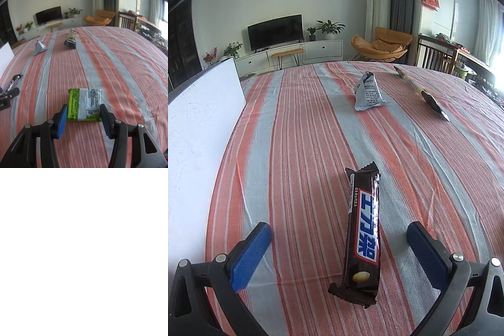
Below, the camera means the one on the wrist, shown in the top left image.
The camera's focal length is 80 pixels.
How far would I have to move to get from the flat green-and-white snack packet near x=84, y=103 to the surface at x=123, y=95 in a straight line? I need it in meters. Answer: 0.079 m
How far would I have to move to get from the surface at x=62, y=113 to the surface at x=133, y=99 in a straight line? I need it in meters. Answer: 0.128 m
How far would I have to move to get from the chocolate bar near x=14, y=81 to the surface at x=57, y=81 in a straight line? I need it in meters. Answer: 0.138 m
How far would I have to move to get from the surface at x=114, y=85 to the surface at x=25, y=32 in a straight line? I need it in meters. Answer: 3.190 m
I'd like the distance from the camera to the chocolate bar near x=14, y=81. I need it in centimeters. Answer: 16.0 cm
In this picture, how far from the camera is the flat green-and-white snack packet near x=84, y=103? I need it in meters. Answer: 0.115 m
